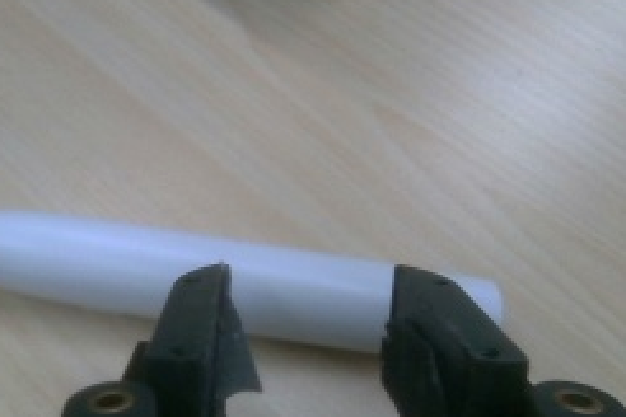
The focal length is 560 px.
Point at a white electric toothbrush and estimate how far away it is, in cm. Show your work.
Location: (103, 263)
Edge pixels: (46, 297), (58, 215)
Size in pixels = √((58 - 46)² + (297 - 215)²) = 83 px
Real size ≈ 2.3 cm
Distance = focal length · real size / size in pixels = 560 · 2.3 / 83 = 15.5 cm
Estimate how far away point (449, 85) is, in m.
0.226
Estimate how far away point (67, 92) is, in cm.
20.1
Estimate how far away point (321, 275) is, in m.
0.146
